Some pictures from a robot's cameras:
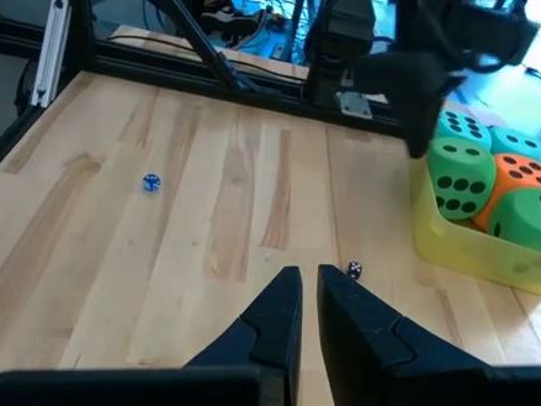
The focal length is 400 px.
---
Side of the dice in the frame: right.
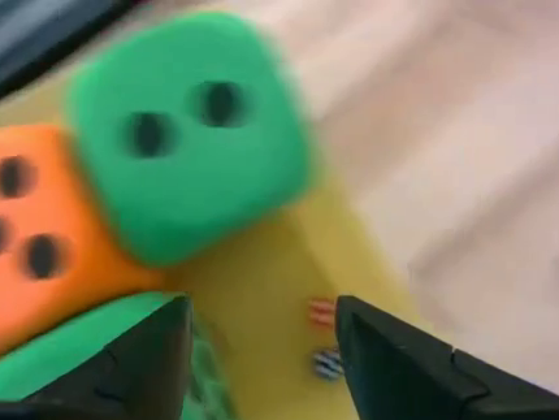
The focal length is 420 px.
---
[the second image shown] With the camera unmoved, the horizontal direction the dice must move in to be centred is right.
